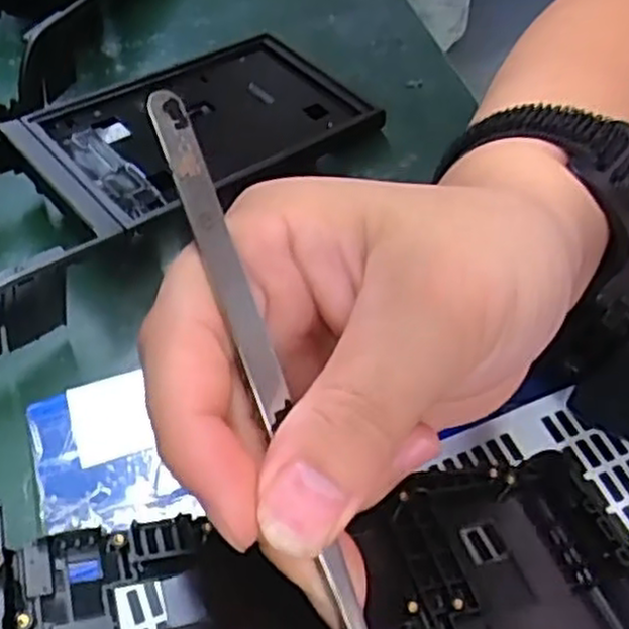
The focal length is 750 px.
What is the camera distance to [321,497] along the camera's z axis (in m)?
0.140

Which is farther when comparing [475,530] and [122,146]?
[122,146]

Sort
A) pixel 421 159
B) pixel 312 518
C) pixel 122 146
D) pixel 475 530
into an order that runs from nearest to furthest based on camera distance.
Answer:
1. pixel 312 518
2. pixel 475 530
3. pixel 122 146
4. pixel 421 159

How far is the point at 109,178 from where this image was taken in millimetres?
274

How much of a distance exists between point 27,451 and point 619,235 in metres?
0.194

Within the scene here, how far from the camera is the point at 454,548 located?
187 mm

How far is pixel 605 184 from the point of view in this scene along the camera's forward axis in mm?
215

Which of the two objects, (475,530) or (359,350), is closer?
(359,350)

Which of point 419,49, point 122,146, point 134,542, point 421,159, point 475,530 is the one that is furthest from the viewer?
point 419,49

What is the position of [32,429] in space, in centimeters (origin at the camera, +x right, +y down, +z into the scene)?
(-9.4, 3.8, 24.4)

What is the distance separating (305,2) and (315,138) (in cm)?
13.5

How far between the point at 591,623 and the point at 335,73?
0.876 feet

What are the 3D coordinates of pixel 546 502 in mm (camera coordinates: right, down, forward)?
(58, 47, 205)

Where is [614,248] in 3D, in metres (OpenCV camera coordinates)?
(0.083, -0.019, 0.222)

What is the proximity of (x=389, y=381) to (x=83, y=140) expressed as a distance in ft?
0.644

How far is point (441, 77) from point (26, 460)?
0.867 feet

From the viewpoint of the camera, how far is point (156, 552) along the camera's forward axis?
0.163 metres

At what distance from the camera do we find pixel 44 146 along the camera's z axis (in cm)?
27.1

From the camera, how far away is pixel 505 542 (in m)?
0.194

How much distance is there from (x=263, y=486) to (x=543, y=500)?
9.5 cm

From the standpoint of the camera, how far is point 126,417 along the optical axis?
9.81 inches

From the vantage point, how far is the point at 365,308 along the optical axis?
149 mm

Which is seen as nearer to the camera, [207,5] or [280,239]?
[280,239]
